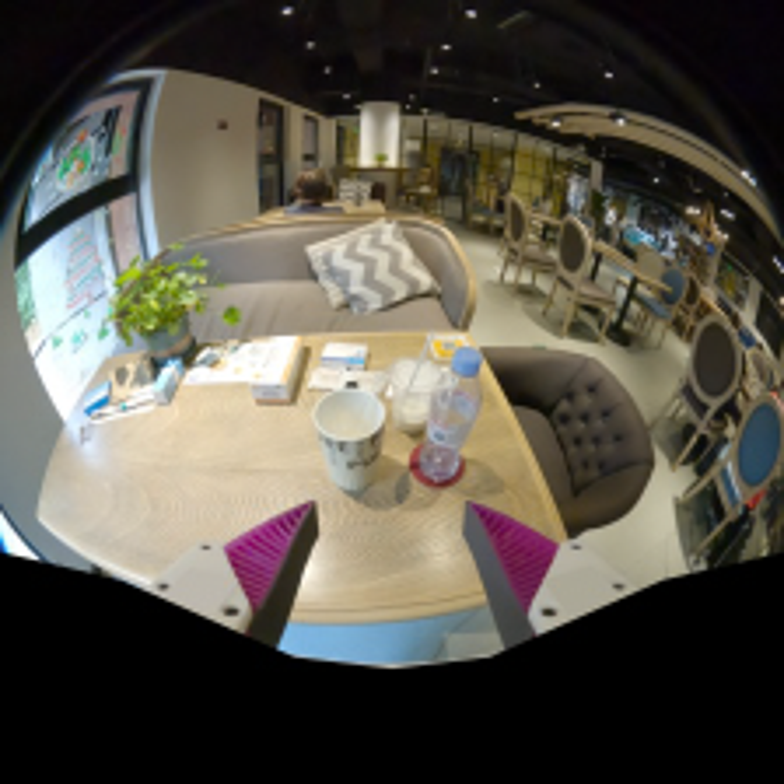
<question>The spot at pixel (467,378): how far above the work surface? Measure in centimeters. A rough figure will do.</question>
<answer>21</answer>
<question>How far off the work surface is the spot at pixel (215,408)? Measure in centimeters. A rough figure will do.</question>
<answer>0</answer>
